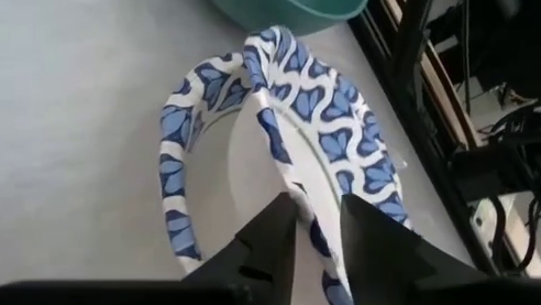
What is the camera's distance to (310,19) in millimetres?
221

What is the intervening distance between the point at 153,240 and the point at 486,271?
1.189ft

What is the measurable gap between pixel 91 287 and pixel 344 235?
0.077 meters

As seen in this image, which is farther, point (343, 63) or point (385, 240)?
point (343, 63)

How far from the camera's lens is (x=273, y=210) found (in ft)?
0.296

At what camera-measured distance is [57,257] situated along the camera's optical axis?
0.165 meters

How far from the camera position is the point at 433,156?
371mm

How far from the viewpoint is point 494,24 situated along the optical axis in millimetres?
632

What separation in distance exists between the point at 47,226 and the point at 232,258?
0.140 meters

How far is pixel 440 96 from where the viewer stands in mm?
415

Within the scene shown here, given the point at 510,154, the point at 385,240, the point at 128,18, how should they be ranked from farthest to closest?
the point at 510,154
the point at 128,18
the point at 385,240

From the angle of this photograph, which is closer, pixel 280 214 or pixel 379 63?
pixel 280 214

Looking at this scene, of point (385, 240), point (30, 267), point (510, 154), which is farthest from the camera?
point (510, 154)

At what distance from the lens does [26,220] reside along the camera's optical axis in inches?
6.38

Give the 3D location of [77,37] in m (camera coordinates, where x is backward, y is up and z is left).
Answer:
(-0.196, 0.063, 0.106)

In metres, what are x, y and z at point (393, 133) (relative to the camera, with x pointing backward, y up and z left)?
(-0.364, 0.019, -0.128)

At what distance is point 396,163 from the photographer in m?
0.352

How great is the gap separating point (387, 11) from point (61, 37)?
13.02 inches

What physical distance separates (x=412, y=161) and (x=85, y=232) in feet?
1.024

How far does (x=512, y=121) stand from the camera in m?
0.339

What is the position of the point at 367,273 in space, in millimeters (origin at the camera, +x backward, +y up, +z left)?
(-82, -28, -23)

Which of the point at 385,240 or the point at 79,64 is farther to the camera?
the point at 79,64

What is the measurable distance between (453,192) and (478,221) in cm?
4.8
